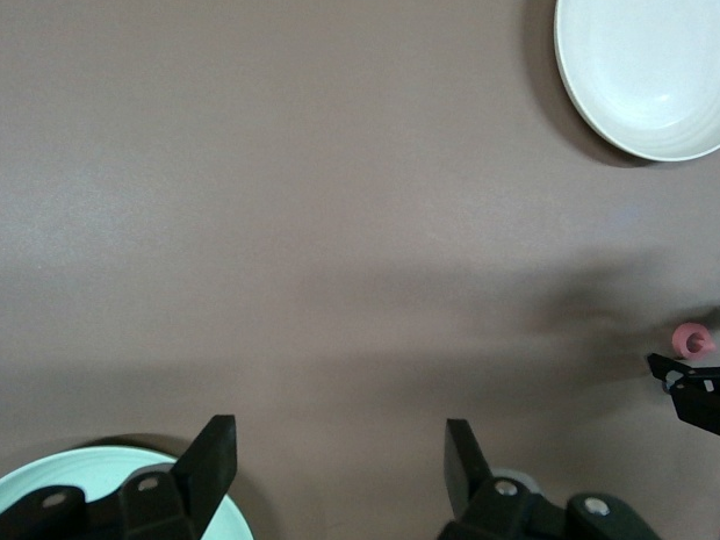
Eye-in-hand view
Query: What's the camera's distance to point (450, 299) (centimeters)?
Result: 34.7
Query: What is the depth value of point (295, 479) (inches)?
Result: 13.1
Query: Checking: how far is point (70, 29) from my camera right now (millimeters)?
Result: 296
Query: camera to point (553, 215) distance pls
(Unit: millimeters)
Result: 359
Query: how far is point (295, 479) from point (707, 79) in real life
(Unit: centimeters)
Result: 46.5
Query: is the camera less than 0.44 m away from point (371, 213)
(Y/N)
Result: Y
